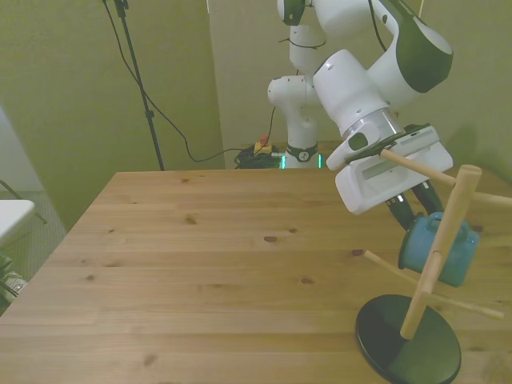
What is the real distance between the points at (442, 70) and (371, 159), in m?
0.174
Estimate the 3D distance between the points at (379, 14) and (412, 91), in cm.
16.0
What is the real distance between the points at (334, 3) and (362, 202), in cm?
42.9
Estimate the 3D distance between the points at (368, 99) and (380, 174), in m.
0.117
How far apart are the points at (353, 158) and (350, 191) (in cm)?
4.8
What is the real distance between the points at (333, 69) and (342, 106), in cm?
6.2
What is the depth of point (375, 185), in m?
0.465
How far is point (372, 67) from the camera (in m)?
0.548
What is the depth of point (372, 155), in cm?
47.4
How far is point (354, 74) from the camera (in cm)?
49.6
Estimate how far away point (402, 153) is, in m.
0.498
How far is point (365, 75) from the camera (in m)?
0.502
